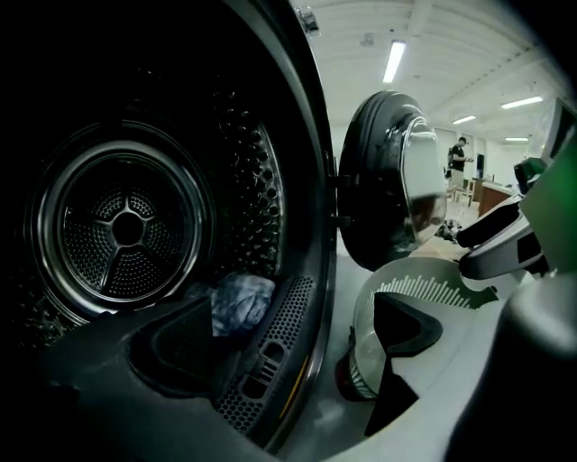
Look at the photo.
Q1. Would pixel (361,124) be farther from the viewpoint than pixel (242,285)? Yes or no?
A1. No.

Q2. need distance pixel (219,302) to the cloth at pixel (239,300)
A2. 4.7 cm.

Q3. Measure the straight-line distance from pixel (414,264) to pixel (242,285).
A3. 41.0 cm.

Q4. which of pixel (398,206) and pixel (272,291) does the camera see from farther away
A4. Pixel (272,291).

